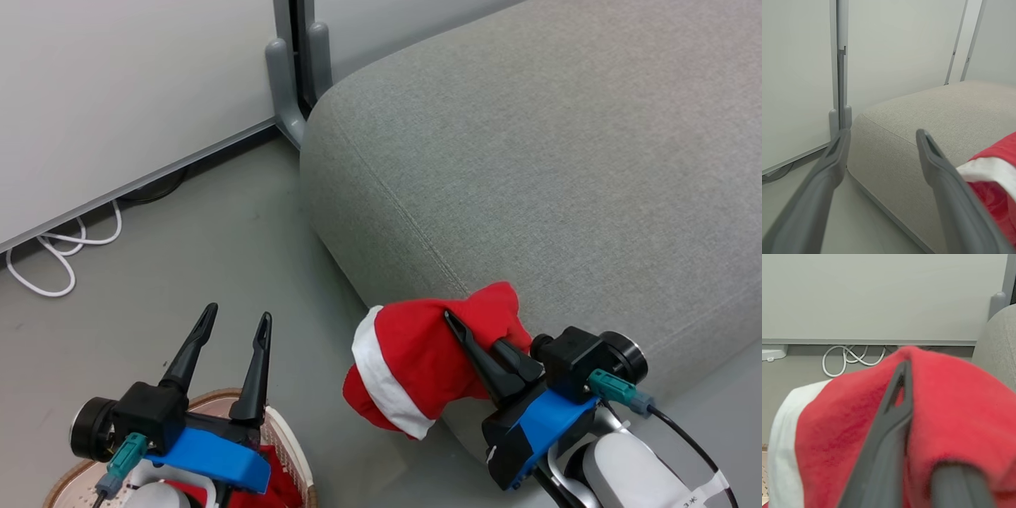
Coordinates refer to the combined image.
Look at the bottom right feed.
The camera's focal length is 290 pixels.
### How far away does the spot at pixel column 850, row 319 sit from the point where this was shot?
Around 85 centimetres.

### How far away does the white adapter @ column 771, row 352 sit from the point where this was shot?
Around 97 centimetres.

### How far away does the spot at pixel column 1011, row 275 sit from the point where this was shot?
Around 69 centimetres.

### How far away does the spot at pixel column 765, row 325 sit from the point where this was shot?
Around 90 centimetres.

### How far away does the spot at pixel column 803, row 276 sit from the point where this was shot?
Around 77 centimetres.

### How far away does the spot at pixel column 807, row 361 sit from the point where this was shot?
Around 96 centimetres.

